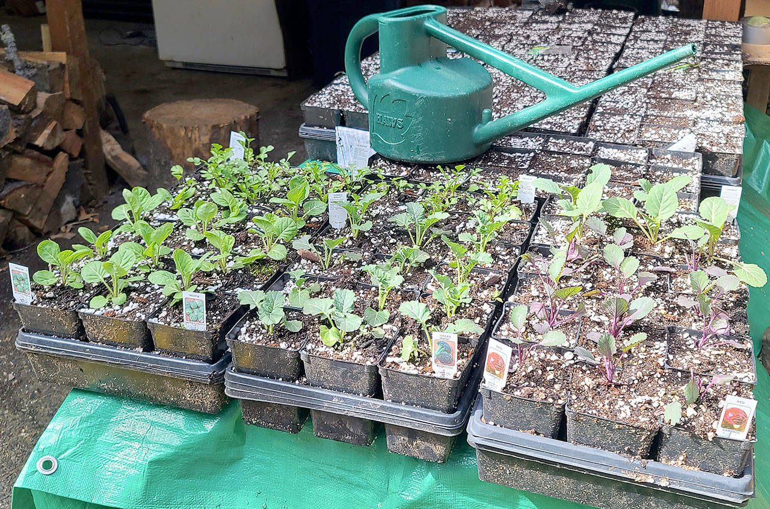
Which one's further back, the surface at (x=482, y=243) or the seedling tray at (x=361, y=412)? surface at (x=482, y=243)
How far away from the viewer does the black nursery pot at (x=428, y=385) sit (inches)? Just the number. 43.6
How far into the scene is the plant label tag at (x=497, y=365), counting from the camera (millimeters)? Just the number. 1075
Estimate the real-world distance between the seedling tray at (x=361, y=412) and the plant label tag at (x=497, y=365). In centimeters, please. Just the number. 16.7
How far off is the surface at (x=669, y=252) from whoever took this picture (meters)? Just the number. 1.300
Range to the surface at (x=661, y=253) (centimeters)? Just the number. 130.2
